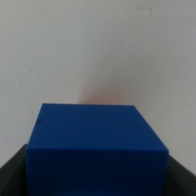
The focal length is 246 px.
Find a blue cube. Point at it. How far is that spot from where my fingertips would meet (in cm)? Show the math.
Where the fingertips would meet: pixel (90, 163), depth: about 11.9 cm
Blue cube: pixel (96, 144), depth: about 10.2 cm
Ahead = object depth - fingertip depth = 10.2 - 11.9 = -1.7 cm
Right of the fingertips: about 0.2 cm
Down from the fingertips: about -1.2 cm
Total distance = sqrt(ahead^2 + right^2 + down^2) = sqrt((-1.7)^2 + 0.2^2 + (-1.2)^2) = 2.1 cm
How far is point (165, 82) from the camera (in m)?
0.267
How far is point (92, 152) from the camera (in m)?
0.097
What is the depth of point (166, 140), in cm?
26.6
